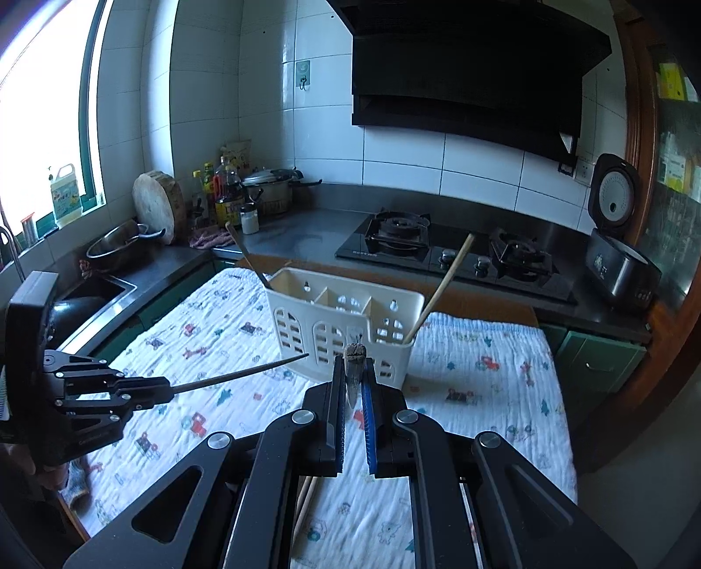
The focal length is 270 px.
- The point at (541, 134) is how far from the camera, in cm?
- Along the camera's viewing axis, the point at (541, 134) is 66.4 cm out.
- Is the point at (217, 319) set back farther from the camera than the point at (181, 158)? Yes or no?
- No
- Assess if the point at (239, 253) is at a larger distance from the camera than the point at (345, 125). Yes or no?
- No
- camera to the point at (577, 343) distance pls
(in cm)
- The point at (577, 343) appears at a camera distance of 54.1 cm.
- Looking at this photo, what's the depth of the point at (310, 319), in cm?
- In this image, the depth of the point at (310, 319) is roughly 31.4 cm.
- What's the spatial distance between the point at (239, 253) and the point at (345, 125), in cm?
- Taking depth into account, the point at (239, 253) and the point at (345, 125) are 68.4 cm apart.
